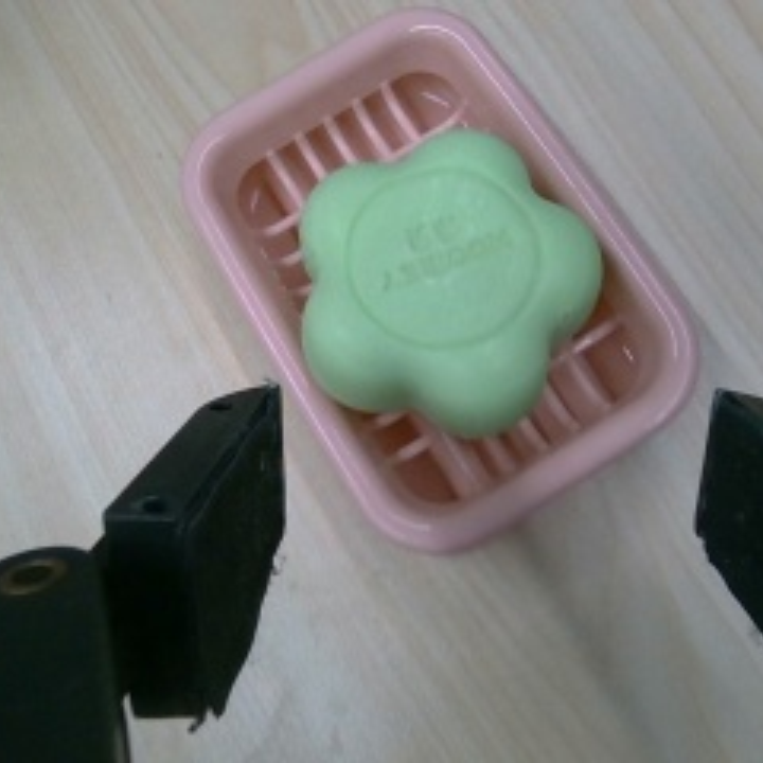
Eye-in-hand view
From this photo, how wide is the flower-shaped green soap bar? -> 6.2 cm.
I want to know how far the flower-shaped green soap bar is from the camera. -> 13.3 cm.
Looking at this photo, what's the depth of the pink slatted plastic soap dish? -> 14.5 cm.
